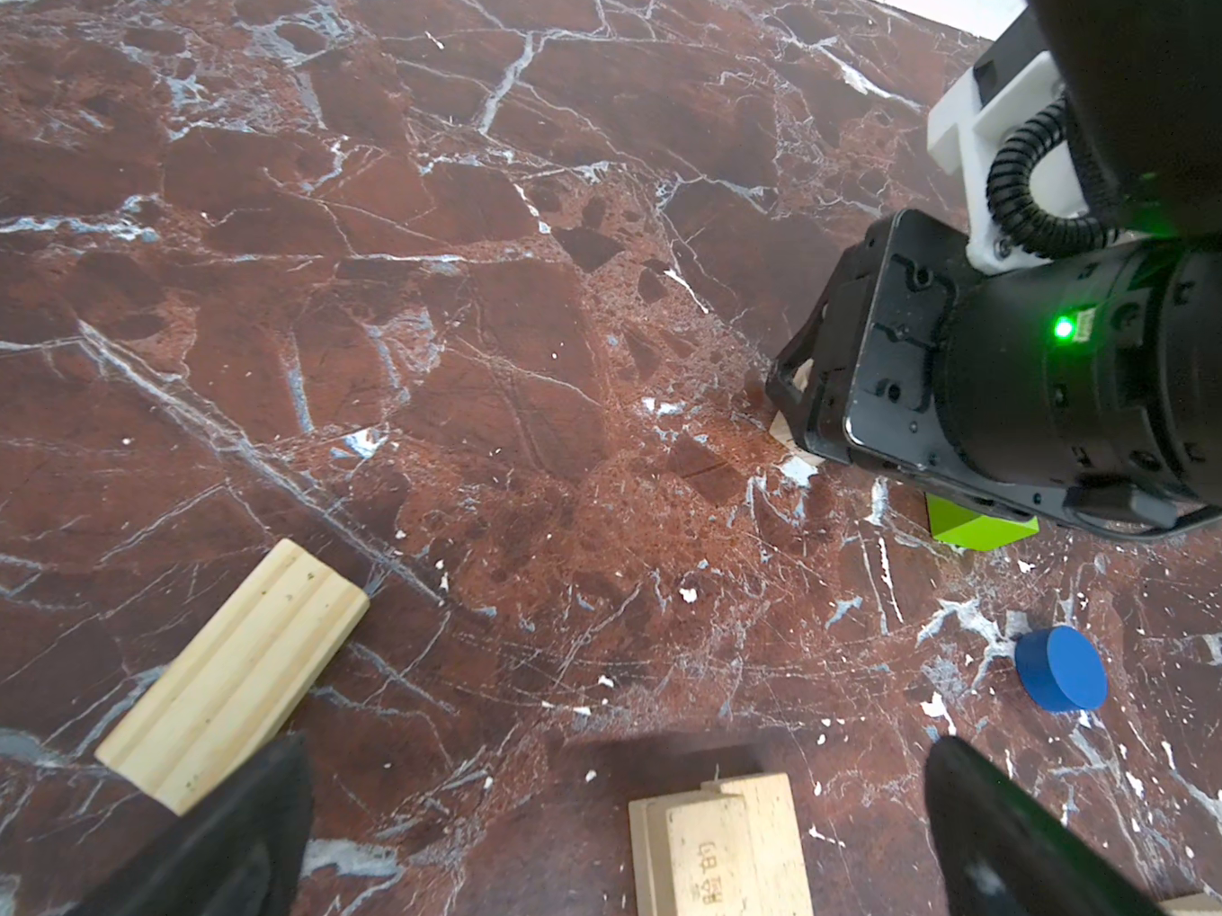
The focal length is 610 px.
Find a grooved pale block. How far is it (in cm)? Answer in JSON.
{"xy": [199, 722], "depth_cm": 15.0}
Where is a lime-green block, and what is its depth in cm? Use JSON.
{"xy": [954, 531], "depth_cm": 26.1}
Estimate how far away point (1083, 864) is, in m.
0.067
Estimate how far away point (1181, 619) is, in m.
0.300
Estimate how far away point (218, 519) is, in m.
0.183
